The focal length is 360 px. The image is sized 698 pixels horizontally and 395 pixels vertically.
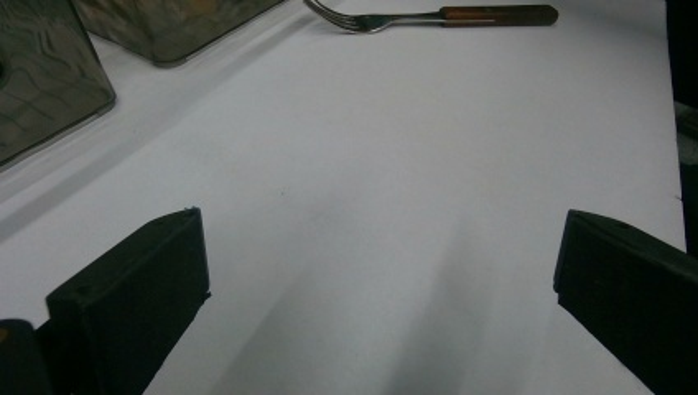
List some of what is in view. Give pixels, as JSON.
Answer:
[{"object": "fork", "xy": [428, 15]}]

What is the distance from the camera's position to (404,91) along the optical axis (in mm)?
209

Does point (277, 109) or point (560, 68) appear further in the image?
point (560, 68)

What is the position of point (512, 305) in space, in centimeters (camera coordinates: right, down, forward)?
(6.2, 4.1, 13.4)

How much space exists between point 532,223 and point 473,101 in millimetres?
87

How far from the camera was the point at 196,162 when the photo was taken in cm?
15.9

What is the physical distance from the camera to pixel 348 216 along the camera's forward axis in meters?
0.15

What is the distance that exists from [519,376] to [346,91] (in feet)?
0.52

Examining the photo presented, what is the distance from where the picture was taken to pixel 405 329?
0.408 ft

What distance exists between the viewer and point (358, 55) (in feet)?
0.75

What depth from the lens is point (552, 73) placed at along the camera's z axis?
0.798 ft

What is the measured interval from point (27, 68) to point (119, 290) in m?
0.13

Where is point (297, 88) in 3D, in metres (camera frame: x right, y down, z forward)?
(-0.029, -0.061, 0.200)

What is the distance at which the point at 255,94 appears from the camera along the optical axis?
0.631ft

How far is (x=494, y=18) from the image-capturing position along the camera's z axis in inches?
10.34

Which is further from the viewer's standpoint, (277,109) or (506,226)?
(277,109)

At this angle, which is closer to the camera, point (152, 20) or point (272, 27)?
point (152, 20)
